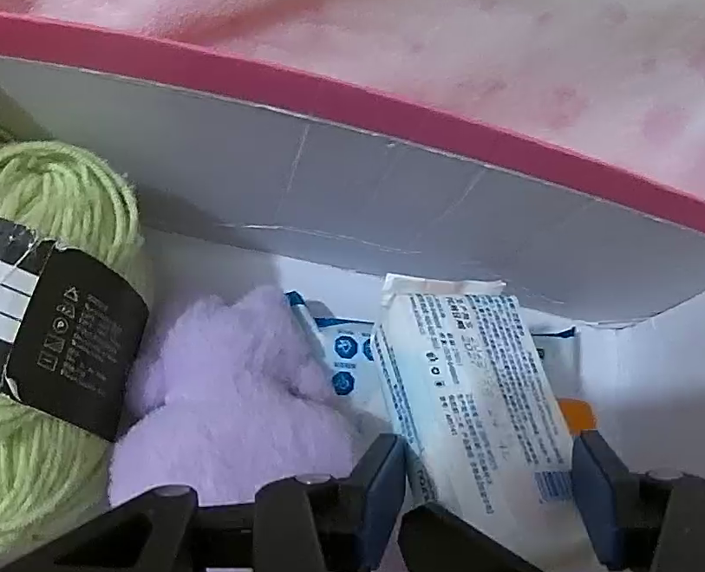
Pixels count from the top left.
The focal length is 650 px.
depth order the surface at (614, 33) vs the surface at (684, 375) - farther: surface at (684, 375)
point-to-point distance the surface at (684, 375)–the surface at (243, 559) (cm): 18.9
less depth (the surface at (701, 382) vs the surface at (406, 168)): surface at (406, 168)
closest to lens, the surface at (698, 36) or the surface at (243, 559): surface at (243, 559)
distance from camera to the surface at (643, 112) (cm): 19.2
